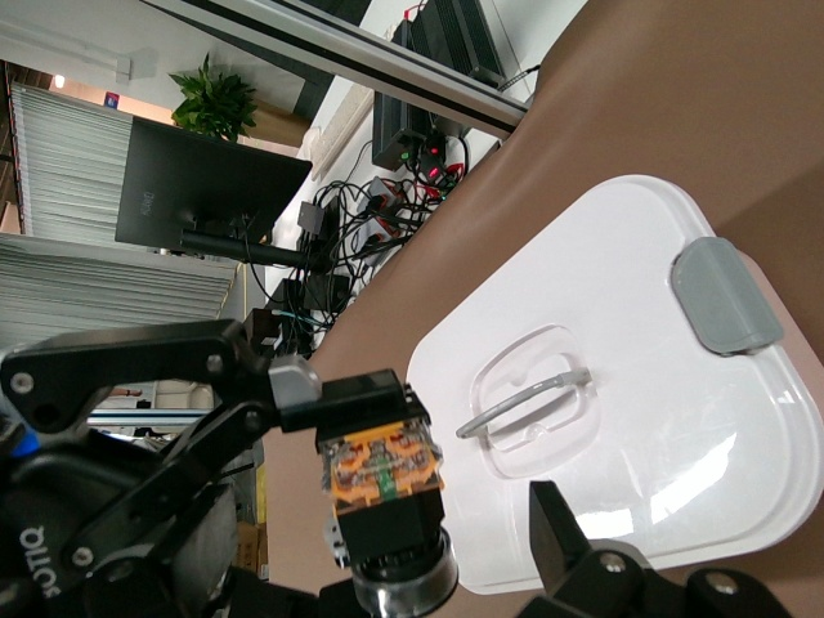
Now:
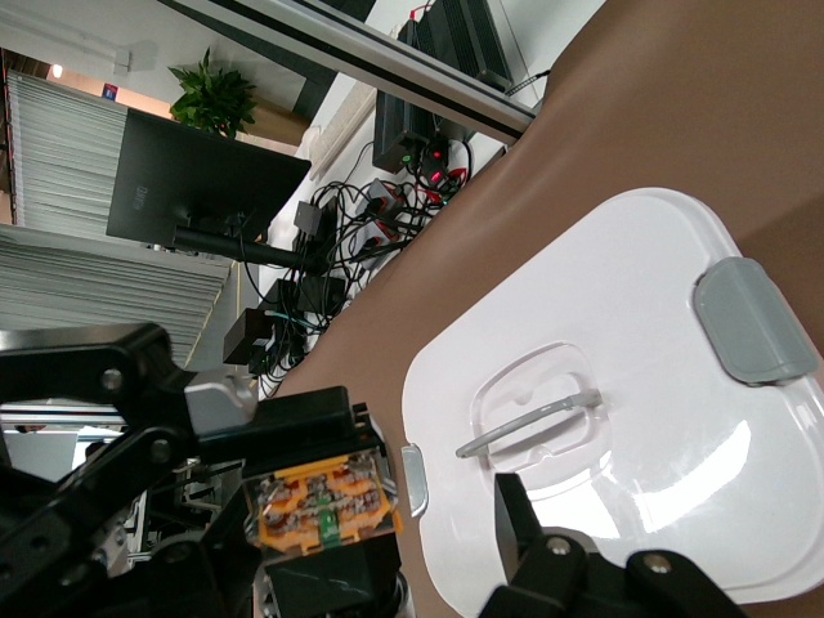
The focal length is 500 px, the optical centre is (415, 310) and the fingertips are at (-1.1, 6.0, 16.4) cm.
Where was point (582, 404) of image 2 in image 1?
[572, 382]
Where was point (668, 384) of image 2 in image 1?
[650, 358]
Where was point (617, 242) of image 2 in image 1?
[601, 227]
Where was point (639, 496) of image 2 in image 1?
[626, 464]
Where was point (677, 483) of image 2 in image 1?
[661, 450]
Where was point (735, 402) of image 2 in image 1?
[710, 372]
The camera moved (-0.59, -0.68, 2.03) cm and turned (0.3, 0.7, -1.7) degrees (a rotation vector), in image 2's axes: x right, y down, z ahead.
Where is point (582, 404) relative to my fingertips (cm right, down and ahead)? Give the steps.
Match in image 1: (572, 382)
Lens distortion: small
Corrected for the turn = (572, 382) rotated by (-0.3, -0.7, 1.7) degrees = (563, 389)
Disparity in x = 563 - 582 = -19 px
Pixels from centre = 563 - 415 = 148 px
Depth = (focal length * move right - pixels from centre * move ahead) / disparity = (500 * (-0.59) - 148 * 2.03) / (-19) = (-295 - 300.44) / (-19) = -595.44 / (-19) = 31.3 cm
Right of the camera = (x - centre x) * depth / focal length = (582 - 415) * 31.3 / 500 = 10.5 cm
Down from the camera = (y - centre y) * depth / focal length = (404 - 310) * 31.3 / 500 = 5.9 cm
From the fingertips = (right, down, depth) - fingertips = (10.5, 5.9, 31.3) - (-1.1, 6.0, 16.4) = (11.6, -0.1, 14.9) cm
Is that point where the fingertips would close? no
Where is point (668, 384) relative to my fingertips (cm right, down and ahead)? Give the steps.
Match in image 1: (650, 358)
Lens distortion: small
Corrected for the turn = (650, 358) rotated by (-0.3, -0.7, 1.7) degrees = (641, 367)
Disparity in x = 641 - 668 = -27 px
Pixels from centre = 641 - 415 = 226 px
Depth = (focal length * move right - pixels from centre * move ahead) / disparity = (500 * (-0.59) - 226 * 2.03) / (-27) = (-295 - 458.78) / (-27) = -753.78 / (-27) = 27.9 cm
Right of the camera ≈ 14.3 cm
Down from the camera ≈ 4.1 cm
From the fingertips = (right, down, depth) - fingertips = (14.3, 4.1, 27.9) - (-1.1, 6.0, 16.4) = (15.4, -1.9, 11.5) cm
Is that point where the fingertips would close? no
